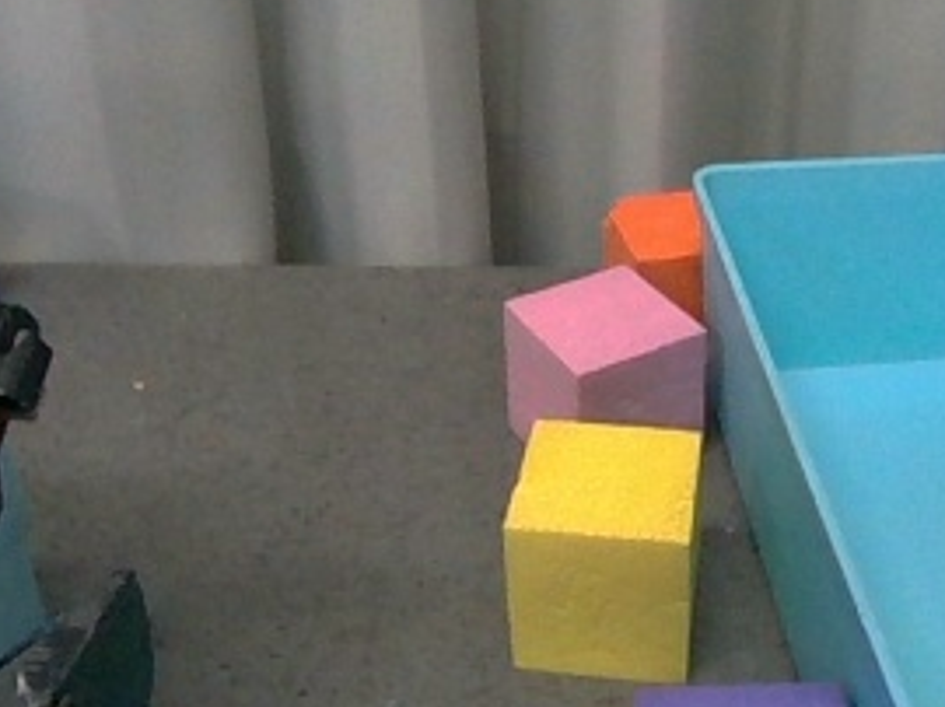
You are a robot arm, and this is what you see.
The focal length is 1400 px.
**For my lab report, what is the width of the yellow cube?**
I'd estimate 5.9 centimeters.

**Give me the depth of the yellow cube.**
That's 44.1 centimeters.

